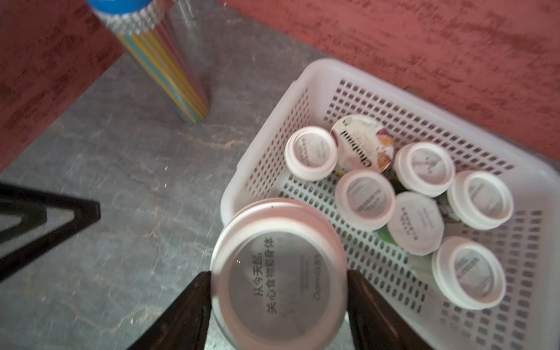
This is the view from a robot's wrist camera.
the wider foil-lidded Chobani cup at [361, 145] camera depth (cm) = 29.5
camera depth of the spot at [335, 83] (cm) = 29.8
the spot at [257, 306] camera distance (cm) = 9.1
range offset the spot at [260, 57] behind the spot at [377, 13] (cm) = 8.0
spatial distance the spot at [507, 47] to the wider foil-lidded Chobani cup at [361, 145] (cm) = 25.7
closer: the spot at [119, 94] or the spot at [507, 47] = spot at [507, 47]
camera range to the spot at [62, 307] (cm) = 27.6
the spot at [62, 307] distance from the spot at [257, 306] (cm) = 36.7
